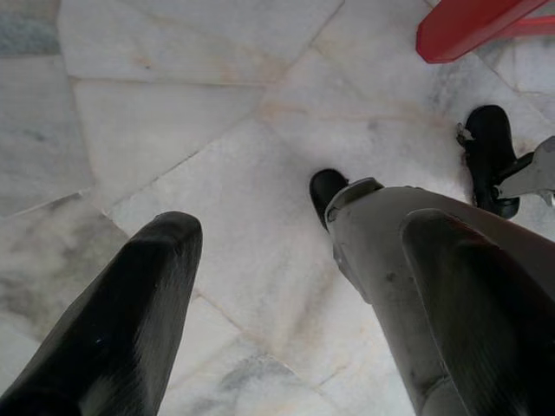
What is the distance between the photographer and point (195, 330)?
66.1 centimetres

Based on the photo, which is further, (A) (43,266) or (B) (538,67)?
(A) (43,266)

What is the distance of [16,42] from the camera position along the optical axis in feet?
1.930

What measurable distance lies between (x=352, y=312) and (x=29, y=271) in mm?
609

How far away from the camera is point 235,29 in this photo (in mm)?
574

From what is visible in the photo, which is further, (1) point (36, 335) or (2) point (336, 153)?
(1) point (36, 335)

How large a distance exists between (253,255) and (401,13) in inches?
18.66

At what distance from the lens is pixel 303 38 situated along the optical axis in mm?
576

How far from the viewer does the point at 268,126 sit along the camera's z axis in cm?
59.9

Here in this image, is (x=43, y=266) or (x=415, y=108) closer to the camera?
(x=415, y=108)

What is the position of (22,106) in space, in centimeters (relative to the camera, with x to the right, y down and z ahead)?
(-44.6, -17.8, 60.5)

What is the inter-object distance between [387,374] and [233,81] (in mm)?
602

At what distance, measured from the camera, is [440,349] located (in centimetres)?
8.6

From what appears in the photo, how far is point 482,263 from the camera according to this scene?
0.234 feet

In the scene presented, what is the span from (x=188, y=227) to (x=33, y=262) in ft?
2.358

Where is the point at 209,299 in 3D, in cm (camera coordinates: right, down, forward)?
(-13.2, 16.7, 65.0)

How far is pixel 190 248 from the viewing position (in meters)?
0.089
